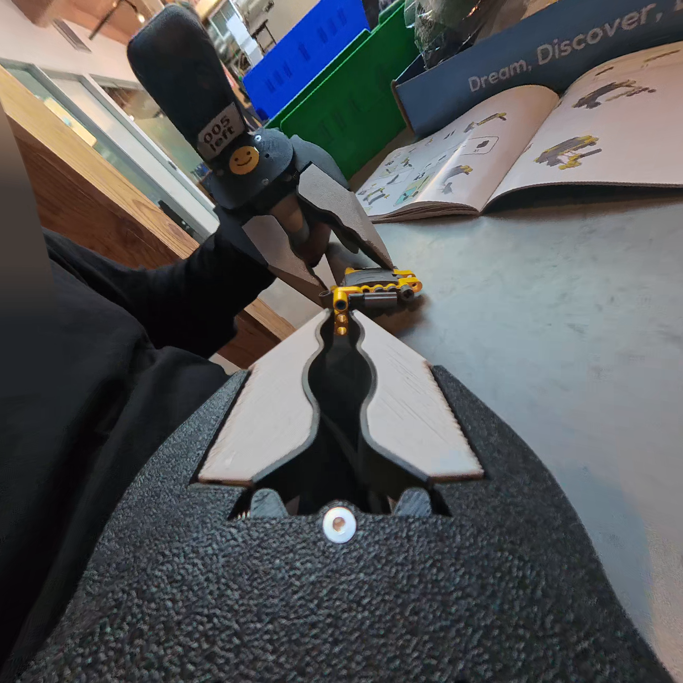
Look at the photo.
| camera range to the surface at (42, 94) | 293 cm. |
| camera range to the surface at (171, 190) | 400 cm. |
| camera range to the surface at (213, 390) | 23 cm. |
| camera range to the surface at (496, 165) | 21 cm. |
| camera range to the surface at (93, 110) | 334 cm. |
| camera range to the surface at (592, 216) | 15 cm. |
